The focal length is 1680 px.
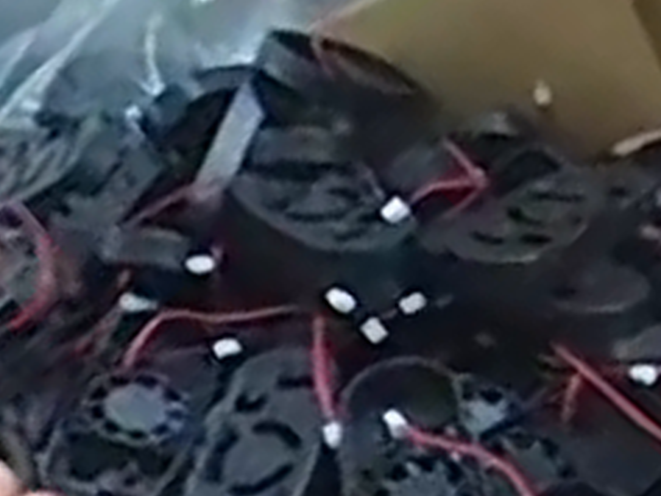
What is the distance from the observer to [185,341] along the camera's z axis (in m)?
0.680

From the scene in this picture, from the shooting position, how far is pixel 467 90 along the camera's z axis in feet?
3.006

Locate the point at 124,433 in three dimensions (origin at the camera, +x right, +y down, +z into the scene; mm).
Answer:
(-78, 70, 637)

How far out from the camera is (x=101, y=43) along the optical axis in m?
0.950

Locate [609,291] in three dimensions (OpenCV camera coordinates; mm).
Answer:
(109, 17, 655)

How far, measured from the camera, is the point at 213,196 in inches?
29.22

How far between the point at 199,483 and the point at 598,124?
35.2 centimetres

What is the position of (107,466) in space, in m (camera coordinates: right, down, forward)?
(-0.084, 0.082, 0.632)

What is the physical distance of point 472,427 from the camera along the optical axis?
64.5cm

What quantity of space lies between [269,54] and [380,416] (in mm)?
237

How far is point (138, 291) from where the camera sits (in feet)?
2.336

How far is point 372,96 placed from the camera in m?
0.822

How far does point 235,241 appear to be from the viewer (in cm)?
72.9

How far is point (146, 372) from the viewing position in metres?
0.672
